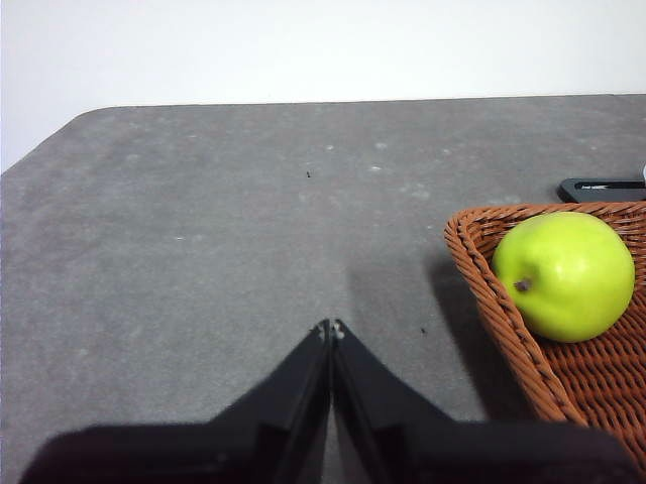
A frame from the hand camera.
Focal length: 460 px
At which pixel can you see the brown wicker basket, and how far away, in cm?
x=505, y=313, 23 cm

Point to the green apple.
x=564, y=274

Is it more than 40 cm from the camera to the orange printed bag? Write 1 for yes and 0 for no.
Orange printed bag not found

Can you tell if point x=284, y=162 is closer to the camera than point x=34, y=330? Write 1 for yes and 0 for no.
0

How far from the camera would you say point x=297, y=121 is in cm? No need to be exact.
67 cm

